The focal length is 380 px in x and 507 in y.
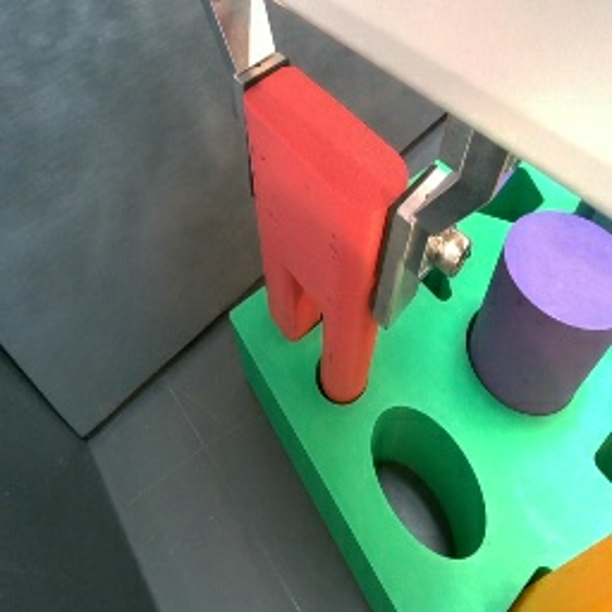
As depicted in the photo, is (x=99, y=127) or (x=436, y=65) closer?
(x=436, y=65)

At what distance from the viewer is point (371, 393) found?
184 millimetres

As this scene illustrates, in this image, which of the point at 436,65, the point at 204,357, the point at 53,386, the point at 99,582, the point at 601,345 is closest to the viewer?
the point at 436,65

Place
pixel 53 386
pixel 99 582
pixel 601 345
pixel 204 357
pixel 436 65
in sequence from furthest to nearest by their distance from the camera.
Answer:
pixel 204 357, pixel 53 386, pixel 99 582, pixel 601 345, pixel 436 65

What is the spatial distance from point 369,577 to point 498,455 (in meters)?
0.069

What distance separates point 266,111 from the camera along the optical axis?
5.53 inches

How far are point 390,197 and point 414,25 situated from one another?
0.169ft

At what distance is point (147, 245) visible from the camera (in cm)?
24.7

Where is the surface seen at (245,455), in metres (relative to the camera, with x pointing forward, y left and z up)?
(0.226, 0.032, -0.066)

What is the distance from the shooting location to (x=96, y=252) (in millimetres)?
234

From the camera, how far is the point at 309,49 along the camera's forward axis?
304 mm

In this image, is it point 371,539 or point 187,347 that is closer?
point 371,539

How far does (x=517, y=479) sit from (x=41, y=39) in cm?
31.0

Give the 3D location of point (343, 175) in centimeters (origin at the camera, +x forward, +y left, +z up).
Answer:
(12.4, -1.5, 3.3)

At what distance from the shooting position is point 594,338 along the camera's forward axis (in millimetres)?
136

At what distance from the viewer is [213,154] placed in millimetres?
268

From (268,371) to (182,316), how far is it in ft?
0.305

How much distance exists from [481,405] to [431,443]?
2.8 centimetres

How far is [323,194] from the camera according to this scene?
0.127m

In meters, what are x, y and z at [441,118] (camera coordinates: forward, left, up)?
(0.382, -0.146, 0.147)

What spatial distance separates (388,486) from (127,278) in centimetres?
18.7

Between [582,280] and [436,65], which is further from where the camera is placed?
[582,280]

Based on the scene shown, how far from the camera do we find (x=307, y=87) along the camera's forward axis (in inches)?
5.78
